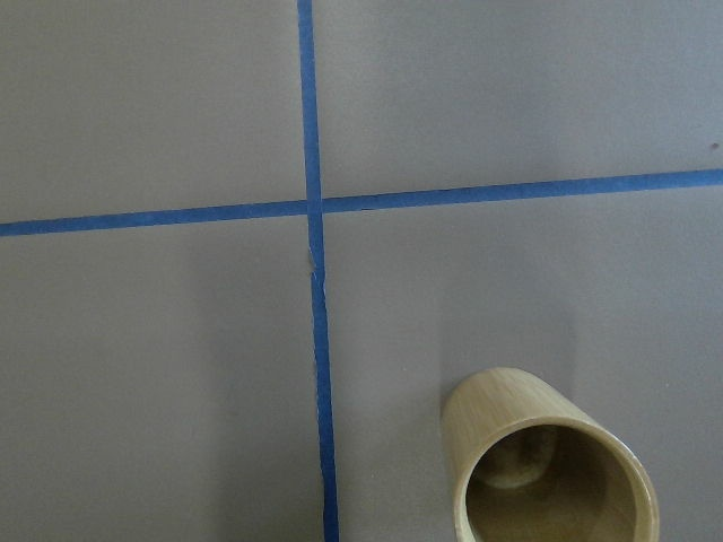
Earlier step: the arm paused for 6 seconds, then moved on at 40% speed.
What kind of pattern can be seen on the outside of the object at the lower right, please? Faint wood grain
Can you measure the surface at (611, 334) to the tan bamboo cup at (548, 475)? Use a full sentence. Measured point to point, the surface at (611, 334) and the tan bamboo cup at (548, 475) are 99 millimetres apart.
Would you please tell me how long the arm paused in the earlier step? 6 seconds
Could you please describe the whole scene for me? A flat greyish-brown surface is divided by strips of blue tape that cross each other. A tan, wooden-looking cup stands near the bottom right, with its open top facing the camera and nothing visible inside.
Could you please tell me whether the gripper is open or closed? Can't tell; no gripper is visible
